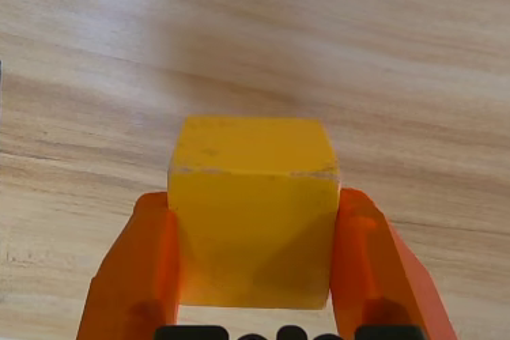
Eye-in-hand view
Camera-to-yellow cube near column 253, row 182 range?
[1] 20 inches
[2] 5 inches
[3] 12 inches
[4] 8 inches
2
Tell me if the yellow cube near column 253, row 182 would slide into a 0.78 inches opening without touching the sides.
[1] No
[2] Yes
1
